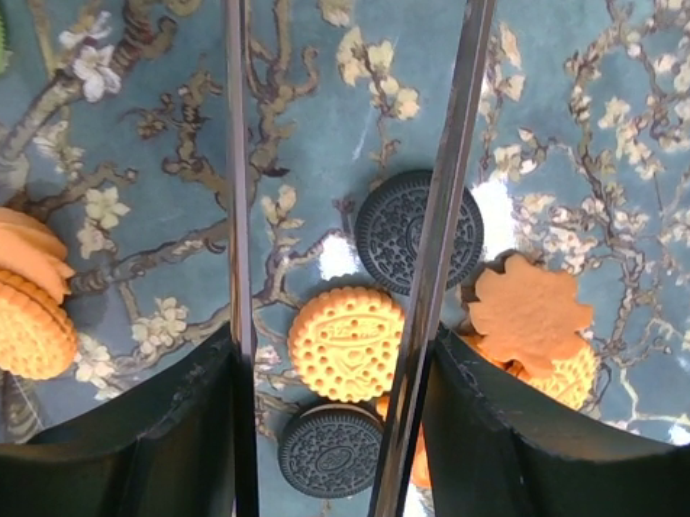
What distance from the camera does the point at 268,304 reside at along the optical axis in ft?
0.720

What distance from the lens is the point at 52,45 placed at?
182 millimetres

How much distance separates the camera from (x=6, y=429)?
8.84 inches

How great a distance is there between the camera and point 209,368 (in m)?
0.106

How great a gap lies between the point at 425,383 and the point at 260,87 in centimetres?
11.8

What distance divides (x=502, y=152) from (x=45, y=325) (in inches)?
6.73

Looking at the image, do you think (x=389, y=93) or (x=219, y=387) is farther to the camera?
(x=389, y=93)

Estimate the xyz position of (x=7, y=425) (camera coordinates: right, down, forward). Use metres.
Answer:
(-0.136, 0.067, 0.225)

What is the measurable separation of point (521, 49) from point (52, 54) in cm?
15.6

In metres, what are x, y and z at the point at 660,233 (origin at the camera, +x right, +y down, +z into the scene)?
(0.125, -0.010, 0.223)

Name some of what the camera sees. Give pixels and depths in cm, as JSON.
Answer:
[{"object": "round orange cookie", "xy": [347, 342], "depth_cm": 21.4}]

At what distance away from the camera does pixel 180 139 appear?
0.195 meters

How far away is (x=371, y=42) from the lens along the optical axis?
189mm

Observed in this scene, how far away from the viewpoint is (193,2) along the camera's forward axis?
7.11 inches

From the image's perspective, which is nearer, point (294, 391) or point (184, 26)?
point (184, 26)

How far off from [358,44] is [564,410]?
0.142m

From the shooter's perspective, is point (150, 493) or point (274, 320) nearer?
point (150, 493)

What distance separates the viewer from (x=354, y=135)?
199 mm
